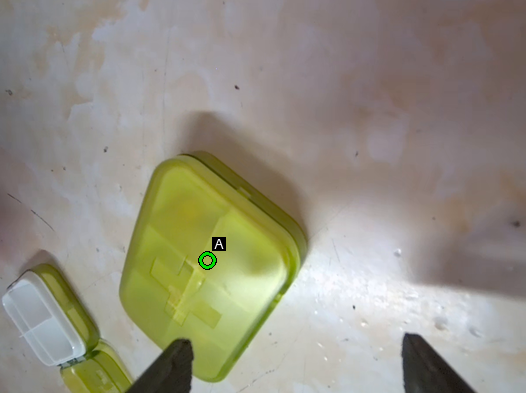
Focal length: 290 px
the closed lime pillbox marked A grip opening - 2.7 inches
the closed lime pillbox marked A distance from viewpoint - 4.7 inches
